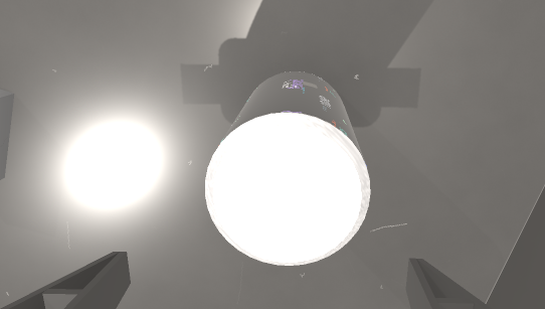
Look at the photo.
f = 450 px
<question>Does the spot at (242,293) appear deeper in the image than the can at (289,173)? (yes/no)</question>
<answer>yes</answer>
<question>Of the spot at (325,173) and the spot at (328,55), which lies nearer to the camera? Answer in a sentence.</question>
<answer>Measured from the camera, the closer of the spot at (325,173) and the spot at (328,55) is the spot at (325,173).</answer>
<question>Distance of the spot at (371,142) from the lens? Use centimetres. Answer in a sentence.</question>
<answer>From where the picture was taken, the spot at (371,142) is about 29.0 centimeters away.</answer>
